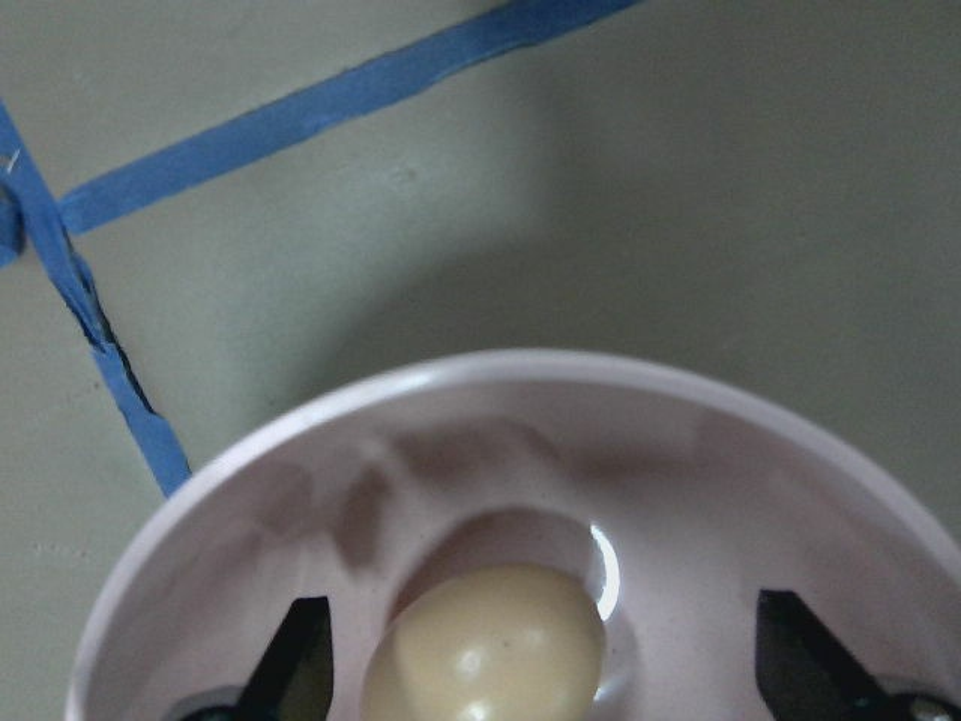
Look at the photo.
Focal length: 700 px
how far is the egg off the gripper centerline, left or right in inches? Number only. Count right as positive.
-0.4
